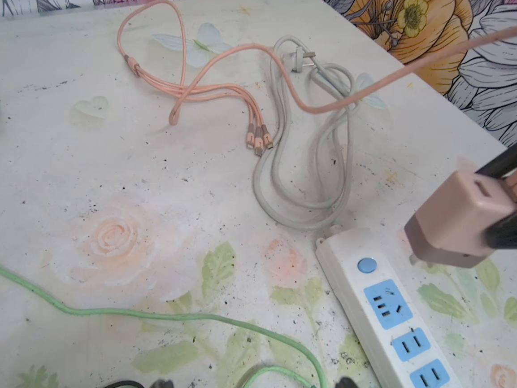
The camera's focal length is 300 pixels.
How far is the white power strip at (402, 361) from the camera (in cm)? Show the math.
Real size ≈ 5.5 cm
Endpoints: (377, 377), (436, 342)
Apparent size = sqrt((436 - 377)^2 + (377 - 342)^2) = 69 px
Distance from the camera = focal length * real size / apparent size = 300 * 5.5 / 69 = 23.9 cm
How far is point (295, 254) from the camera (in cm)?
29.4
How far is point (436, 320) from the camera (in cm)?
29.1
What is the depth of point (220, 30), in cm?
46.8
